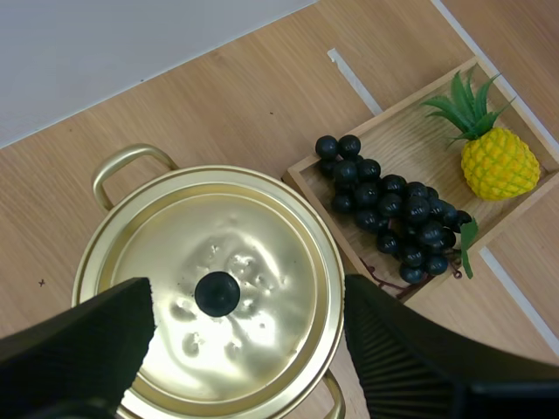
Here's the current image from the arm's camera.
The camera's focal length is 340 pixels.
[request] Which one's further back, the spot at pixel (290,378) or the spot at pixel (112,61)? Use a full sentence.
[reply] Of the spot at pixel (290,378) and the spot at pixel (112,61), the more remote from the camera is the spot at pixel (112,61).
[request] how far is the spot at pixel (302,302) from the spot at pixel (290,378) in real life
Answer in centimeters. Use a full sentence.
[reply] Measured point to point, the spot at pixel (290,378) and the spot at pixel (302,302) are 4.8 cm apart.
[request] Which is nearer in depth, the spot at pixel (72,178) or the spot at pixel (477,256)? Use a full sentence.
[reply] Of the spot at pixel (72,178) and the spot at pixel (477,256), the one in front from the camera's view is the spot at pixel (72,178).
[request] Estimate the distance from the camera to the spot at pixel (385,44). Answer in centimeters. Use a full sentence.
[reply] From the viewpoint of this photo, the spot at pixel (385,44) is 38.4 cm away.
